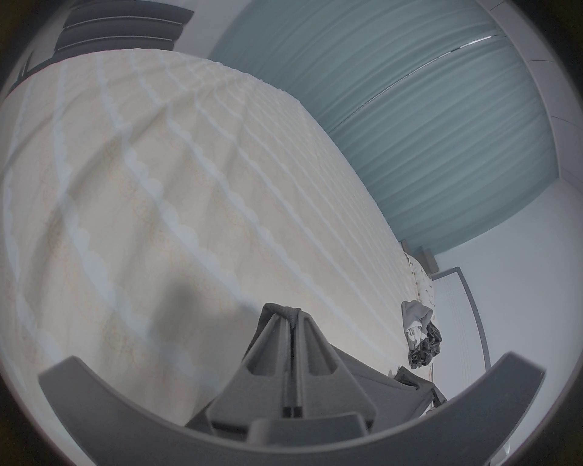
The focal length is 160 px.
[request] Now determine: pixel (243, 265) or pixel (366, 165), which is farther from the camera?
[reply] pixel (366, 165)
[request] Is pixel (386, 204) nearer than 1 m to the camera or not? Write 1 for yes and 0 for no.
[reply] 0
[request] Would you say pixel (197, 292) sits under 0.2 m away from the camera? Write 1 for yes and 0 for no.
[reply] 1
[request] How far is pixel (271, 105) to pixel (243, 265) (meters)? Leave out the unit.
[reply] 0.574
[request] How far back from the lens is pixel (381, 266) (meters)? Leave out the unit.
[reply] 0.513
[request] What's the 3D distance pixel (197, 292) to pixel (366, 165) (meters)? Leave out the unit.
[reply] 1.487
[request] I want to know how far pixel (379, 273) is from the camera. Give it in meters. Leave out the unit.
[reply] 0.472
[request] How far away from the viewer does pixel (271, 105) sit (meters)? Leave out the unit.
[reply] 0.461
